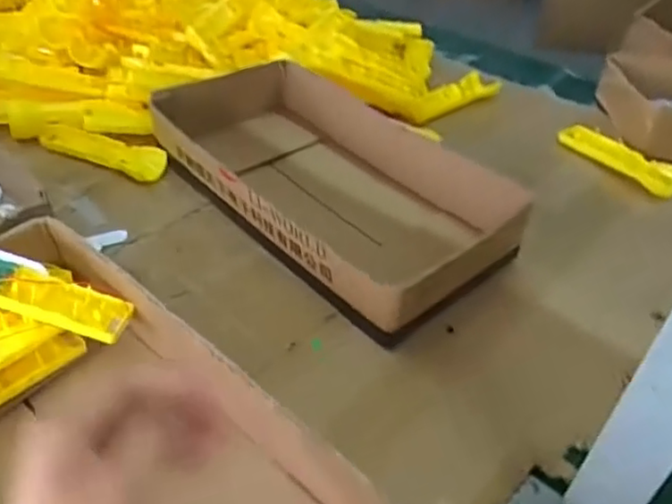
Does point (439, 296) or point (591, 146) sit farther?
point (591, 146)

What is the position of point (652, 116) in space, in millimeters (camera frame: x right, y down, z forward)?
(392, -168, 793)

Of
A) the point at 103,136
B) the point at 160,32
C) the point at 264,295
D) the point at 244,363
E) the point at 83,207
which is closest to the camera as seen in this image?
the point at 244,363

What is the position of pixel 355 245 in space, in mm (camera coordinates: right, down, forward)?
(20, -7, 676)

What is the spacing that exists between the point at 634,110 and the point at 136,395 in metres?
0.738

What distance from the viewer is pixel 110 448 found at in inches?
11.82

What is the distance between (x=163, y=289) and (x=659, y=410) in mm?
440

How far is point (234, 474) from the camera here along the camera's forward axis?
0.470 m

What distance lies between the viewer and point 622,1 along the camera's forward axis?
6.388ft

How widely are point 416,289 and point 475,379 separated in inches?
3.87

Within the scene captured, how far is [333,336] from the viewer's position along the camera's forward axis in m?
0.588

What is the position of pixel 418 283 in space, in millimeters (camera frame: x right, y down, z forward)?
(71, 27, 544)

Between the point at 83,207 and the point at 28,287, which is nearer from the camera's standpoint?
the point at 28,287

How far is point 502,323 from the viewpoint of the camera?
61.0 cm

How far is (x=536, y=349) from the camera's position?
1.927 ft

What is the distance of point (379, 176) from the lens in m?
0.761

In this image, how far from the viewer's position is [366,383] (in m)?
0.546

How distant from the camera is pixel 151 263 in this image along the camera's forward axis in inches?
25.19

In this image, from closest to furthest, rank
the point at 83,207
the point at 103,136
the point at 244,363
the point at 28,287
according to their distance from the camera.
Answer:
the point at 28,287 → the point at 244,363 → the point at 83,207 → the point at 103,136

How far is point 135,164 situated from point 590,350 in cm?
53.1

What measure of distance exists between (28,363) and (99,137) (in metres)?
0.343

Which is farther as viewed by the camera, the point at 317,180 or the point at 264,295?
the point at 317,180

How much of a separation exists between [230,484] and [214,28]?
69.7 centimetres
